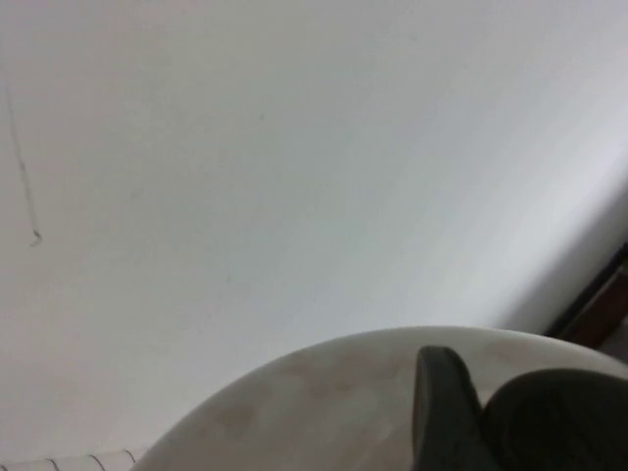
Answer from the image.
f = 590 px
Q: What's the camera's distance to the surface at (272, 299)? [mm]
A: 582 millimetres
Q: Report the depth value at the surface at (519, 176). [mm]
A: 811 millimetres
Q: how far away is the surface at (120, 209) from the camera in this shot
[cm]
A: 38.7 centimetres
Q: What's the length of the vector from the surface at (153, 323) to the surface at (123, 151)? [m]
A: 0.183 metres
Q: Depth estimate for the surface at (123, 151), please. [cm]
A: 36.0 centimetres
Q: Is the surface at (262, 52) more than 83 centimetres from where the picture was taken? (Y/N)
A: N
